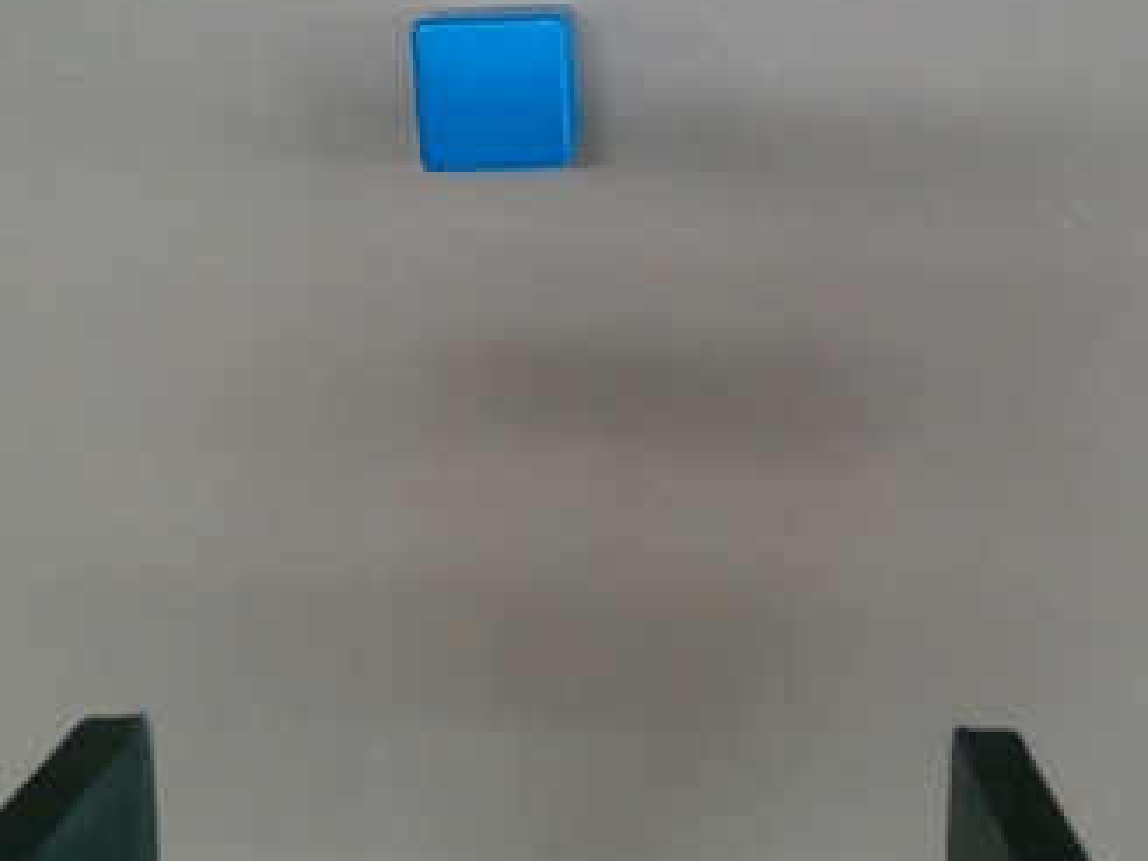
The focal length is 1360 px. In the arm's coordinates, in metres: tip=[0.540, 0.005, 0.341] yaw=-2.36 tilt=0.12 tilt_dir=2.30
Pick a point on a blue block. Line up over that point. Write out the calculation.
Blue block: at (491, 71)
Spot straight below the gripper: (619, 200)
Offset right in the image ~ -0.041 m
Offset up in the image ~ 0.053 m
Image right, in the arm's axes = (cos(yaw), sin(yaw)) = (cos(-2.36), sin(-2.36)) = (-0.710, -0.704)
Image up, in the arm's axes = (-sin(yaw), cos(yaw)) = (0.704, -0.710)
Move = offset right * image right + offset up * image up = -0.041 * (-0.710, -0.704) + 0.053 * (0.704, -0.710) = (0.066, -0.009) m
Goal = tip + move = (0.540, 0.005) + (0.066, -0.009) = (0.606, -0.004) m
Length of the move = sqrt(0.066**2 + (-0.009)**2) = 0.067 m
Lined up before the move (within 0.02 m)? 0.067 >= 0.02, so no
